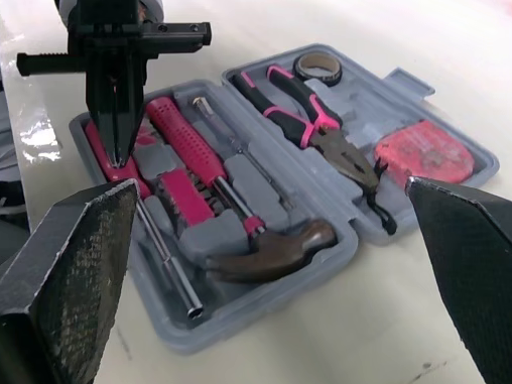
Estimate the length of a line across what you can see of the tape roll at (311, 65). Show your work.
Real span ≈ 4.3 cm
Endpoints: (293, 61), (341, 72)
Apparent span = √((341 − 293)² + (72 − 61)²) = 49 px
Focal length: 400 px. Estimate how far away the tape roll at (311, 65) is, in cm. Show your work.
Depth = focal length × real span ÷ apparent span = 400 × 4.3 ÷ 49 = 35.1 cm
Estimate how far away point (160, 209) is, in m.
0.24
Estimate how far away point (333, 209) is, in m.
0.24
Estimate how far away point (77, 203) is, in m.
0.07
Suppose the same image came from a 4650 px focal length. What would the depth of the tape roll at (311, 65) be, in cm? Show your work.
Depth = focal length × real span ÷ apparent span = 4650 × 4.3 ÷ 49 = 408.1 cm
